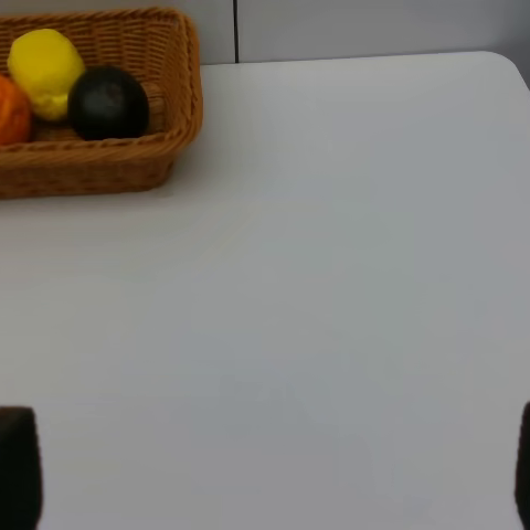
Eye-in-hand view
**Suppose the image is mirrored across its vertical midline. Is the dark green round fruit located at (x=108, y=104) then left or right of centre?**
right

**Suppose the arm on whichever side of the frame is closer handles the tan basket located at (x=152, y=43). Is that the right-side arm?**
no

